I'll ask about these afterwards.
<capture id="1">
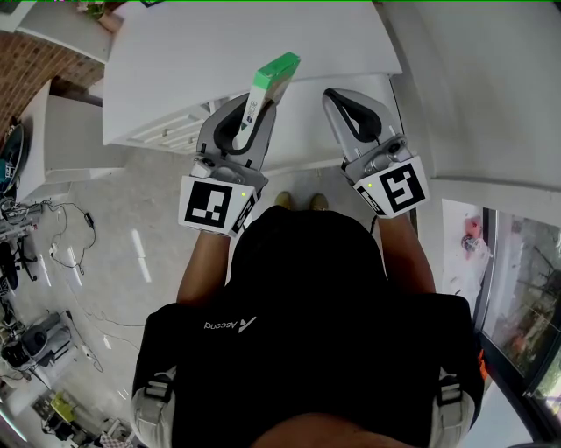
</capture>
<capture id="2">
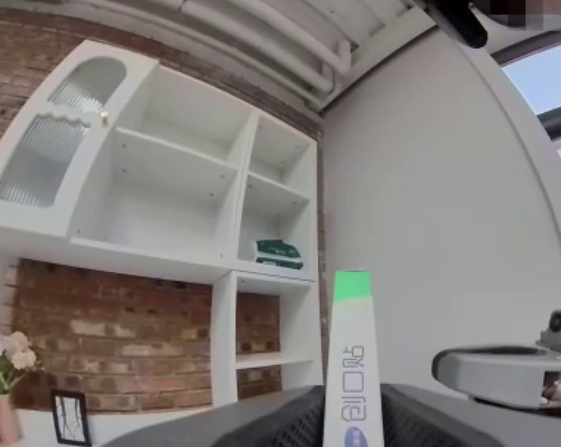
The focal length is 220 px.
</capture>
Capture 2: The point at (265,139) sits 1060 mm from the camera.
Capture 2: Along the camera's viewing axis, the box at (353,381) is 81 mm out.
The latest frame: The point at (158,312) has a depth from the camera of 764 mm.
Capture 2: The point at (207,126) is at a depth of 1006 mm.
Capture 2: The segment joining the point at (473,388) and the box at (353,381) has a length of 93 mm.
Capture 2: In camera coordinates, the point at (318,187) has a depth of 1499 mm.
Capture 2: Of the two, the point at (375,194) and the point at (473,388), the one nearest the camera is the point at (473,388).
